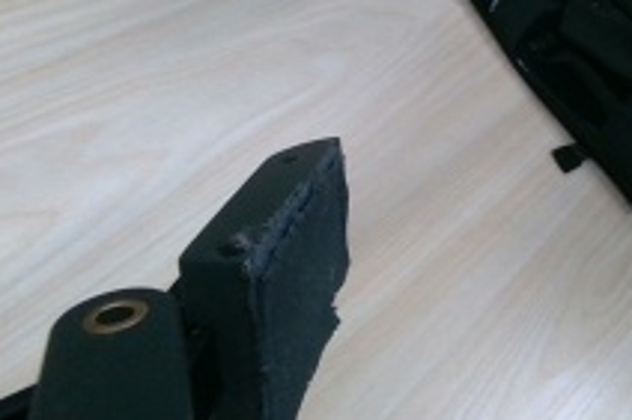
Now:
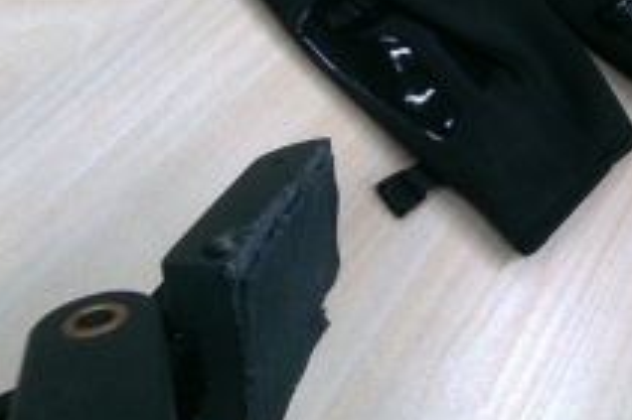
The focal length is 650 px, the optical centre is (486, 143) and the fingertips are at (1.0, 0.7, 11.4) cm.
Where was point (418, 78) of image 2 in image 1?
[581, 90]
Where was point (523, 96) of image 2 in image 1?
out of view
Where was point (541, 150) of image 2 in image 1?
out of view
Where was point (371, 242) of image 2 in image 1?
[545, 185]
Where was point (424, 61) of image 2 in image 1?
[585, 80]
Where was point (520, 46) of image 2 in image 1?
out of view
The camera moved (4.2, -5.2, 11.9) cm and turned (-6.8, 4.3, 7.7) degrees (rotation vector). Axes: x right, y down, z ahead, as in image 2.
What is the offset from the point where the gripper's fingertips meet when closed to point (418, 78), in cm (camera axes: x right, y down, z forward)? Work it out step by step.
Same point in image 1: (581, 90)
Lens distortion: small
With the camera's turn undone = (581, 90) rotated by (6.8, -4.3, -7.7) degrees = (520, 3)
Shift in x = 520 − 418 = 102 px
Pixels from centre = 520 − 486 = 34 px
Depth = (focal length × move right − pixels from centre × move ahead) / shift = (650 × 4.2 − 34 × 11.9) / 102 = (2730 − 404.6) / 102 = 2325.4 / 102 = 22.8 cm
Right of the camera = (x − centre x) × depth / focal length = (418 − 486) × 22.8 / 650 = -2.4 cm
Down from the camera = (y − centre y) × depth / focal length = (78 − 143) × 22.8 / 650 = -2.3 cm
From the fingertips = (right, down, depth) − fingertips = (-2.4, -2.3, 22.8) − (1.0, 0.7, 11.4) = (-3.4, -3.0, 11.4) cm
Is that point where the fingertips would close? no
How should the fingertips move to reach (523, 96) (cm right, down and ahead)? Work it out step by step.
Same point in image 1: out of view, so can't triangulate
Depth ≈ 24.2 cm
Right of the camera = (x − centre x) × depth / focal length = (523 − 486) × 24.2 / 650 = 1.4 cm
Down from the camera = (y − centre y) × depth / focal length = (96 − 143) × 24.2 / 650 = -1.7 cm
From the fingertips = (right, down, depth) − fingertips = (1.4, -1.7, 24.2) − (1.0, 0.7, 11.4) = (0.4, -2.4, 12.8) cm
Is that point where the fingertips would close? no
